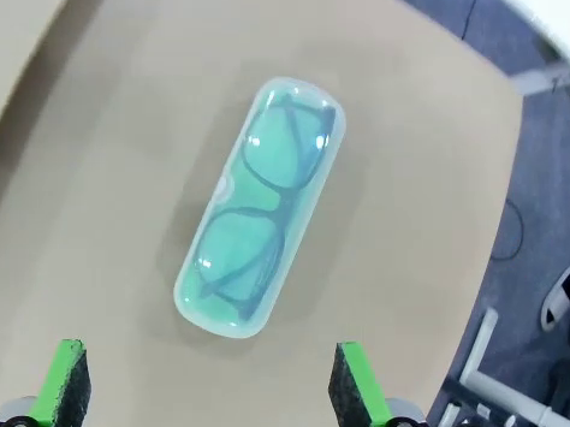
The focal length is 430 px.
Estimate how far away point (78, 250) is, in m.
0.26
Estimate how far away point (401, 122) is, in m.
0.29
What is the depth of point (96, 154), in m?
0.26
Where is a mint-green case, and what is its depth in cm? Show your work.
Pixel: (260, 208)
Edge pixels: (209, 331), (311, 84)
Span in the image = √((311 - 209)² + (331 - 84)²) = 267 px
Actual span ≈ 17.0 cm
Distance = focal length × actual span / span in the image = 430 × 17.0 / 267 = 27.4 cm
